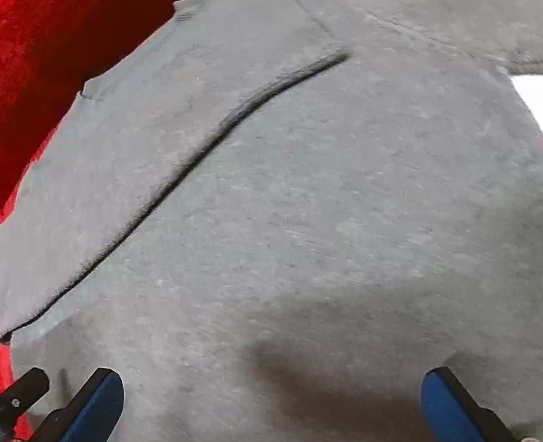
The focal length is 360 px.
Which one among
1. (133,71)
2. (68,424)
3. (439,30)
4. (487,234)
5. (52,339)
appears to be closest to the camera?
(68,424)

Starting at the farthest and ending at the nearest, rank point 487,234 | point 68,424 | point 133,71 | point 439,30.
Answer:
point 133,71 → point 439,30 → point 487,234 → point 68,424

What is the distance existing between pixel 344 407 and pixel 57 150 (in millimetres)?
340

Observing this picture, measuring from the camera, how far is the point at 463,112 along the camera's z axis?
0.452 ft

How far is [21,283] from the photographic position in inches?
10.65

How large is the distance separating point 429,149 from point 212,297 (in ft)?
0.40

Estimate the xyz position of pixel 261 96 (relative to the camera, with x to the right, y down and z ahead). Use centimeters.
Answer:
(-0.5, -6.8, 18.8)

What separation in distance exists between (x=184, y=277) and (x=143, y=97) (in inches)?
6.01

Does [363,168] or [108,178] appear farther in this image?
[108,178]

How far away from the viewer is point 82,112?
0.31 metres

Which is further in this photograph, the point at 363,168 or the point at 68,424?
the point at 363,168

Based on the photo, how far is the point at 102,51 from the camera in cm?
29.0

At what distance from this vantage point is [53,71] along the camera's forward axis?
283 millimetres

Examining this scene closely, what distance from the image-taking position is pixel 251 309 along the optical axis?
16.1 cm

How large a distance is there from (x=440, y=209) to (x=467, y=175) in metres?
0.02

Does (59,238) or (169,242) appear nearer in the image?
(169,242)

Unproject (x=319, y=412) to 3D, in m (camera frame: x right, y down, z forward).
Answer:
(0.021, 0.080, 0.134)

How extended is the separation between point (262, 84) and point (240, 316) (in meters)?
0.12

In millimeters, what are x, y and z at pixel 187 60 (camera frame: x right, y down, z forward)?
(-61, -120, 240)

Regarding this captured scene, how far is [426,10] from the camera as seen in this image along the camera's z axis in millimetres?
159

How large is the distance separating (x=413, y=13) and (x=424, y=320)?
6.28 inches

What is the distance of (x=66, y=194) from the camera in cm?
26.9

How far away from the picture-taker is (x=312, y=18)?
19.4 cm
